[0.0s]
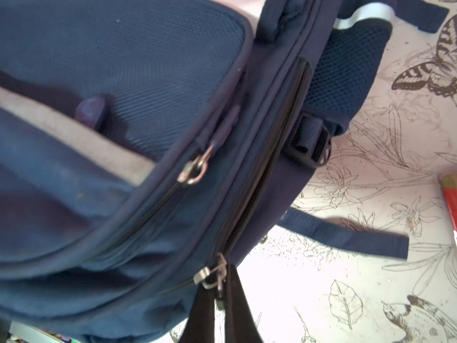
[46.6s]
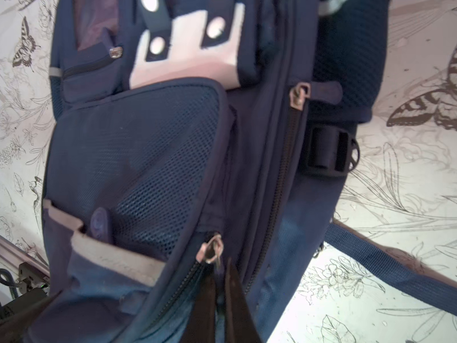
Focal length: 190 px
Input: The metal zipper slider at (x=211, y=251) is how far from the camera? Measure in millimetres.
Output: 85 millimetres
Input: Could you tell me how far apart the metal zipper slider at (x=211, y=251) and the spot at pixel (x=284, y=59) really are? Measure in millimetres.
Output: 100 millimetres
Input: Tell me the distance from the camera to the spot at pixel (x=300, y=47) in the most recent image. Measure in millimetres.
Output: 106 millimetres
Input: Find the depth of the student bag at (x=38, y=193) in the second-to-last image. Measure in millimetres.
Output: 67 millimetres
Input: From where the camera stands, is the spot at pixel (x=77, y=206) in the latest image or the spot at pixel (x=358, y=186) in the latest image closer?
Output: The spot at pixel (x=77, y=206) in the latest image
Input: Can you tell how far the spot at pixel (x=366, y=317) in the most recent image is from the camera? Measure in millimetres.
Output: 217 millimetres
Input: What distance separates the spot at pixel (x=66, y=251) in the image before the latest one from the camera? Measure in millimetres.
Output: 59 millimetres
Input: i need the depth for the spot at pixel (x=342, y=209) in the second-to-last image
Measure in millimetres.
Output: 218 millimetres
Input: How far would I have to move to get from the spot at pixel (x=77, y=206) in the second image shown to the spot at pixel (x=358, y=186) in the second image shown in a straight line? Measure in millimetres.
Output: 260 millimetres
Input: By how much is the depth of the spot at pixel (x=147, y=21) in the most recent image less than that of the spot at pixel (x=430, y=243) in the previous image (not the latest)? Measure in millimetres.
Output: 68 millimetres
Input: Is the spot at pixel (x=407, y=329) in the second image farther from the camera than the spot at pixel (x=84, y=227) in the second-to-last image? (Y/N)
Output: Y
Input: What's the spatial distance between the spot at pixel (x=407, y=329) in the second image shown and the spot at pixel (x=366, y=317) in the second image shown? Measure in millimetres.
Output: 34 millimetres
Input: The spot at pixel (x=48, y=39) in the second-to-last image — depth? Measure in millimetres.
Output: 108 millimetres
